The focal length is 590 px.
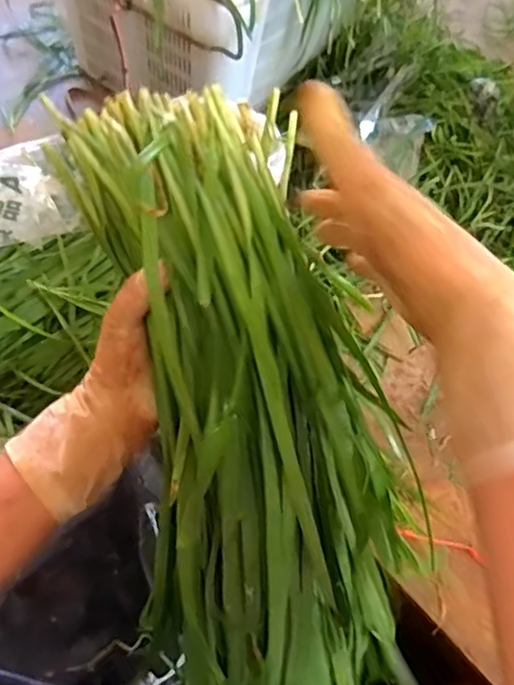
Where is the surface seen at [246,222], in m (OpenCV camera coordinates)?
(-0.006, -0.066, 0.335)

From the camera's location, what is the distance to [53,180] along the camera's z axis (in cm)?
71.5

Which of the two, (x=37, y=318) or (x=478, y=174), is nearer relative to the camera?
(x=37, y=318)

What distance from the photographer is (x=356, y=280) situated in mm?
1138

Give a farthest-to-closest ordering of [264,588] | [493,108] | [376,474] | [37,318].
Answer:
[493,108] > [37,318] > [376,474] > [264,588]

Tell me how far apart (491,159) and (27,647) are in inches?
45.07

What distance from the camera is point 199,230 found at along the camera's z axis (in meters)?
0.319

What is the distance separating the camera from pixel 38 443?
36.7 centimetres

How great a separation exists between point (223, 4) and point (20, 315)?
0.589 m

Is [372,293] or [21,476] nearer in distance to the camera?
[21,476]

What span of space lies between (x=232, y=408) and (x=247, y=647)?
0.152m

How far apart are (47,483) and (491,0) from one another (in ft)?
5.824

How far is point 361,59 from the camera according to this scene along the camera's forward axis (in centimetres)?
124.9

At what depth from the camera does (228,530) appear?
12.69 inches

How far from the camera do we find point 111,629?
0.472m

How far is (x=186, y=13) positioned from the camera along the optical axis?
0.962m

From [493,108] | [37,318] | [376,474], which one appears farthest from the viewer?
[493,108]

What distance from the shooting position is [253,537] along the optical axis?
1.066ft

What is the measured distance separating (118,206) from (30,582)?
322mm

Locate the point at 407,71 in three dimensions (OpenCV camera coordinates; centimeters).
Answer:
(27.5, -49.7, 114.5)

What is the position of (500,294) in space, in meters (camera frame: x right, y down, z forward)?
(0.107, -0.021, 0.269)

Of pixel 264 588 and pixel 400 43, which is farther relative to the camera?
pixel 400 43

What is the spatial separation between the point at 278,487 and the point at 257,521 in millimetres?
23
